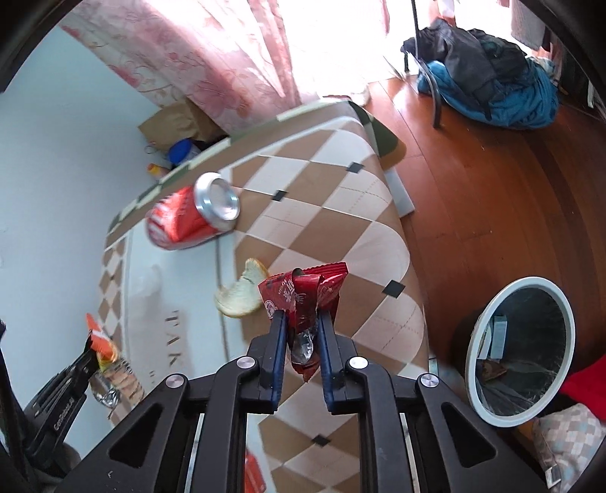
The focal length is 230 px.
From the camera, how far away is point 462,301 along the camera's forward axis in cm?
50.0

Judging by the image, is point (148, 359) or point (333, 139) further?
point (148, 359)

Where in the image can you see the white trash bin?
(519, 350)

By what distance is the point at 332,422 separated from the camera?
160mm

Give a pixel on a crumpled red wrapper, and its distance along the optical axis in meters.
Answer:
(303,299), 0.110 meters

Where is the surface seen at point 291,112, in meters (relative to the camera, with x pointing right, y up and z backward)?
(-0.014, 0.194, -0.271)

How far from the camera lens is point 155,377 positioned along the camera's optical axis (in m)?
0.246

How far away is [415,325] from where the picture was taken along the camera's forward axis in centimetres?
16.3

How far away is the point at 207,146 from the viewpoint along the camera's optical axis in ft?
3.145

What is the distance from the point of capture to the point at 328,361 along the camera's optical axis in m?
0.077

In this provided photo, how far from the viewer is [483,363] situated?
1.297 ft

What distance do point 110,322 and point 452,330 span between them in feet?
2.552

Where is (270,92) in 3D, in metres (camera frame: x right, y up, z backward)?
(-0.112, 0.597, -0.686)

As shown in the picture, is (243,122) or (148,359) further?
(243,122)

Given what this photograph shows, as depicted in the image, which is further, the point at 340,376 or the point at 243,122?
the point at 243,122

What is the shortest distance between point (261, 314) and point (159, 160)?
1.122 metres

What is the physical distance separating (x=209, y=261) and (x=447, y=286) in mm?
565

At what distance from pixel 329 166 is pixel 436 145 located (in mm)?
652

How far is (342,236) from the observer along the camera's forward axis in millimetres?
200
